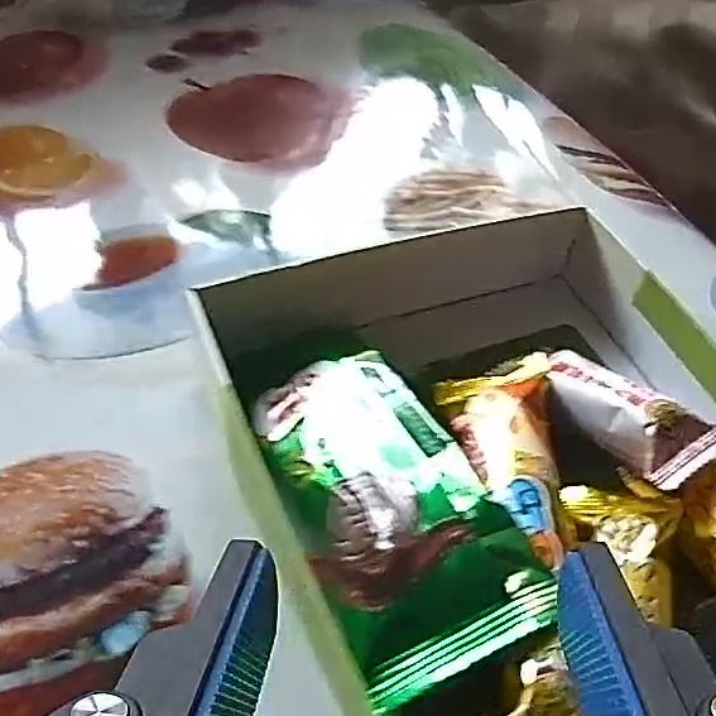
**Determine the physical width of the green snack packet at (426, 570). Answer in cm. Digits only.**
4.6

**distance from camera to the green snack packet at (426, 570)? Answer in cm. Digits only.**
17.7

